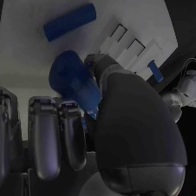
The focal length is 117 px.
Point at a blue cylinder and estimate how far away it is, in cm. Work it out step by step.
Pixel: (68, 22)
Opposite edges: (44, 34), (95, 9)
Apparent span = sqrt((95 - 44)^2 + (34 - 9)^2) = 57 px
Physical span ≈ 5.2 cm
Depth = focal length * physical span / apparent span = 117 * 5.2 / 57 = 10.7 cm
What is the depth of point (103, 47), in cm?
14.7
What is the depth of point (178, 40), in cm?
25.7
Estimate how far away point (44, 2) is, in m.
0.09
